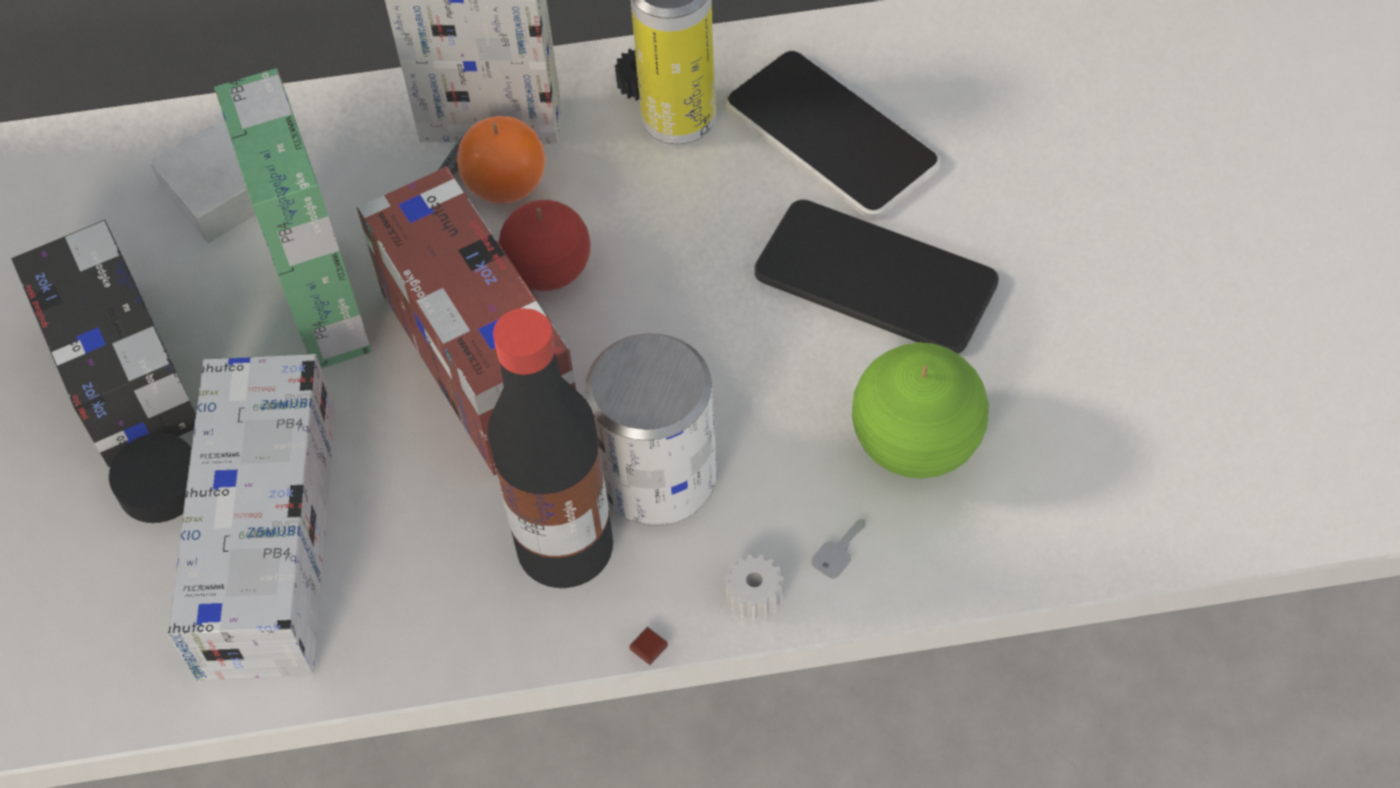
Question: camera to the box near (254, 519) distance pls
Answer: roughly 1.12 m

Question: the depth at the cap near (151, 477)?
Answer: roughly 1.19 m

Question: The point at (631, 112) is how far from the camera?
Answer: roughly 1.37 m

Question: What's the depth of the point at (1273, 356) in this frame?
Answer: roughly 1.24 m

